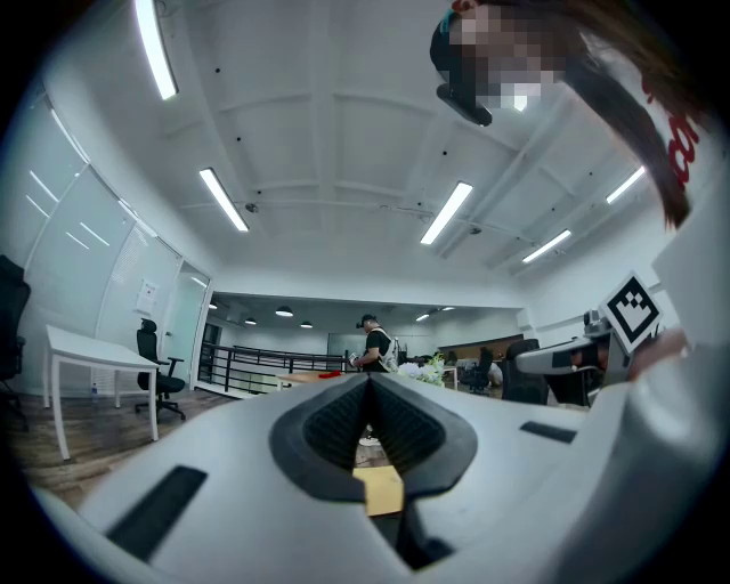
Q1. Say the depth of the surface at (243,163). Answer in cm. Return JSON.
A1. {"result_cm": 199.0}

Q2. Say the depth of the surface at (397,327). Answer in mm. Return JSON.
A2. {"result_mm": 5348}

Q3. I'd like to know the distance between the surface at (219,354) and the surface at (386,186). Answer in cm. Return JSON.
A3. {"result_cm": 702.1}

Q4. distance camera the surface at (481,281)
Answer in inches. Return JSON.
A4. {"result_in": 157.4}

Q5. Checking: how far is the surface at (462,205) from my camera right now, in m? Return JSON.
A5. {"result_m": 2.761}

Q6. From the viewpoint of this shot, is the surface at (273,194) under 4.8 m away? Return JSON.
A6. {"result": true}

